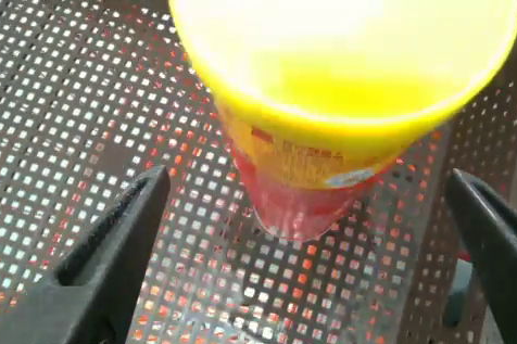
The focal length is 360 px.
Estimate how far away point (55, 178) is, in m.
0.273
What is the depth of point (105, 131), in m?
0.279
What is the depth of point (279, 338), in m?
0.245
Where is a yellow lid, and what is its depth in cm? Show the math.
Location: (338, 53)
Endpoints: (200, 74), (493, 74)
Size in the image = 493 - 200 = 293 px
Physical size ≈ 5.2 cm
Distance = focal length * physical size / size in the image = 360 * 5.2 / 293 = 6.4 cm
